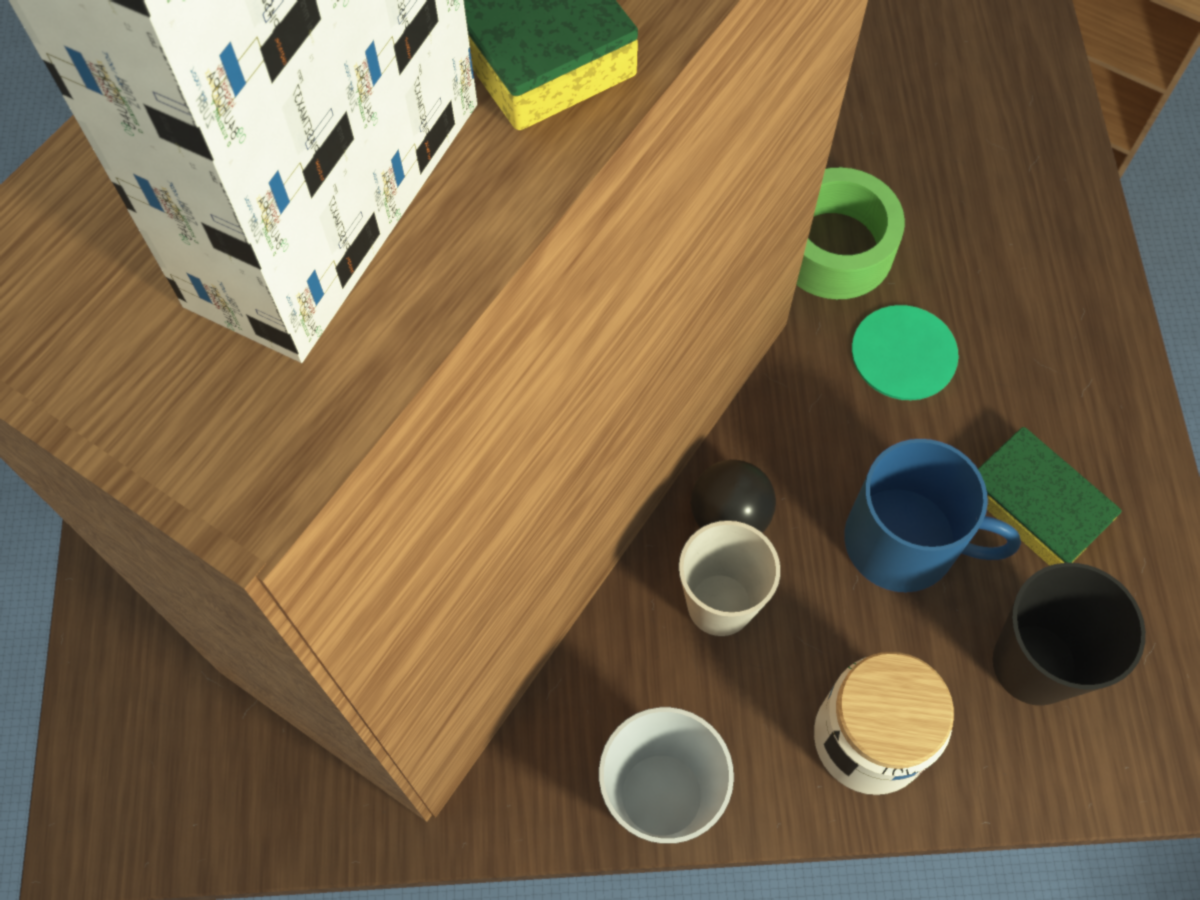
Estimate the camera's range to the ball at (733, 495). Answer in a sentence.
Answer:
The ball at (733, 495) lies at roughly 1.008 metres from the camera.
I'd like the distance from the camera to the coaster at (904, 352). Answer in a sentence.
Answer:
Measured from the camera, the coaster at (904, 352) is 1.129 metres away.
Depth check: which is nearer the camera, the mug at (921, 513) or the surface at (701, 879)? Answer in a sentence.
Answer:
Looking at the mug at (921, 513) and the surface at (701, 879), what sits nearer the lens is the mug at (921, 513).
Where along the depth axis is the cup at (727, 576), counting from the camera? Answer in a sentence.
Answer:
From where the picture was taken, the cup at (727, 576) is about 1.047 metres away.
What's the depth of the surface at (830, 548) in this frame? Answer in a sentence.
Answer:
The picture puts the surface at (830, 548) at a depth of 1.061 metres.
